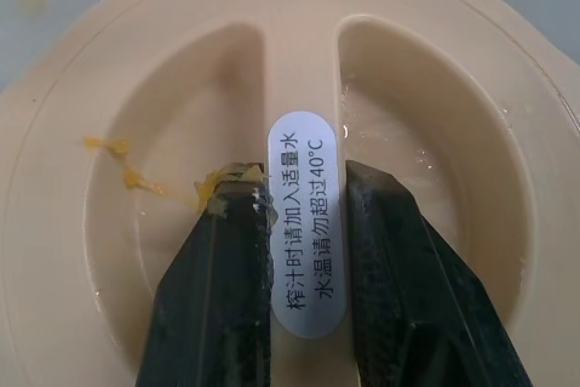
**Question:** Setting something down next to the round cream plastic lid at <440, 90> but not between the white oval sticker at <308, 254> and the round cream plastic lid at <440, 90>, which side of the round cream plastic lid at <440, 90> should it go, left or right?
**Answer:** Right

**Question:** If the round cream plastic lid at <440, 90> and the white oval sticker at <308, 254> were accidentally swapped, on which side of the round cream plastic lid at <440, 90> would the white oval sticker at <308, 254> then be, right or left?
**Answer:** Right

**Question:** To crop the white oval sticker at <308, 254> out of the photo while keeping the round cream plastic lid at <440, 90>, which edge should you trim from: top or bottom?
**Answer:** Bottom

